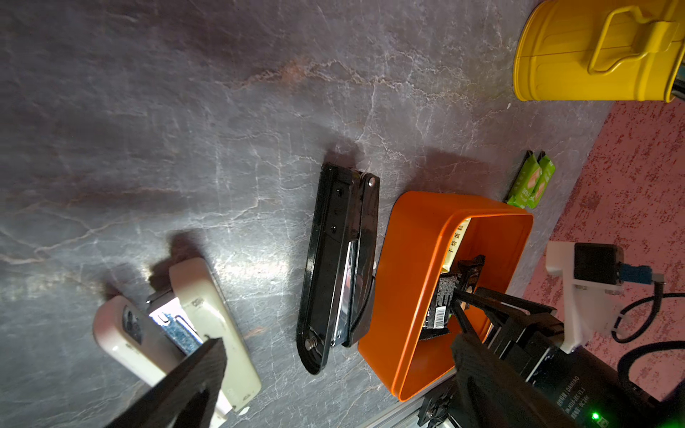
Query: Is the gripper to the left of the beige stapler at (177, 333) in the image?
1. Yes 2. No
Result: 2
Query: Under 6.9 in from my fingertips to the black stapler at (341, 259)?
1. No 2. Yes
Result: 2
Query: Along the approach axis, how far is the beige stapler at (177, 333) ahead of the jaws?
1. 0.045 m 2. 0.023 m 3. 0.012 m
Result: 2
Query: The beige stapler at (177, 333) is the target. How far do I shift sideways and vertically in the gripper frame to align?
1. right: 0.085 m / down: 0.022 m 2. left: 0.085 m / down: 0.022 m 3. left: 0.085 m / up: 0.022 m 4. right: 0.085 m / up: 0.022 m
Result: 2
